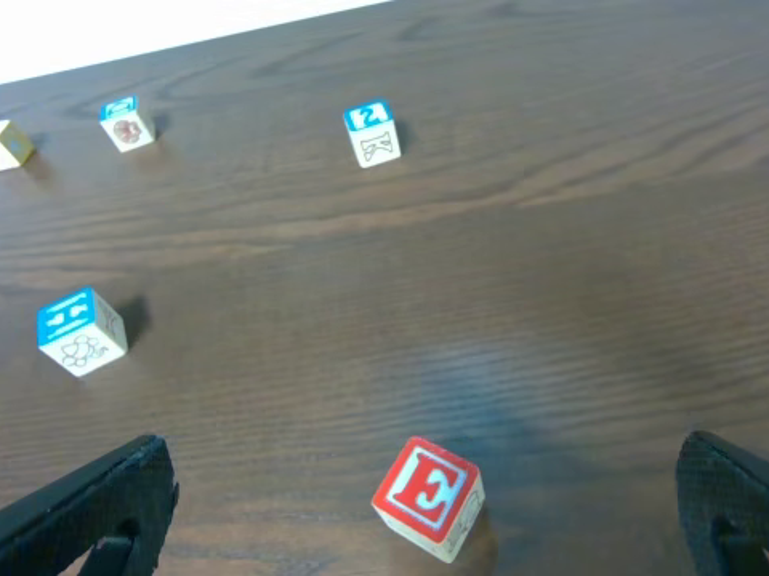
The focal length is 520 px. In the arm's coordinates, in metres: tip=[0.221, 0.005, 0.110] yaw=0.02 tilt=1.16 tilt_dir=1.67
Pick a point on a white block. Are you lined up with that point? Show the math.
White block: at (369, 120)
Spot straight below the gripper: below the picture
Gap right in the picture ≈ -0.049 m
Gap up in the picture ≈ 0.273 m
Picture right, in the arm's axes = (cos(yaw), sin(yaw)) = (cos(0.02), sin(0.02)) = (1.000, 0.020)
Picture up, in the arm's axes = (-sin(yaw), cos(yaw)) = (-0.020, 1.000)
Move = gap right × picture right + gap up × picture up = -0.049 × (1.000, 0.020) + 0.273 × (-0.020, 1.000) = (-0.054, 0.272) m
Target = tip + move = (0.221, 0.005) + (-0.054, 0.272) = (0.167, 0.277) m
Distance to move = √((-0.054)² + 0.272²) = 0.277 m
Lined up (within 0.02 m)? 0.277 ≥ 0.02, so no
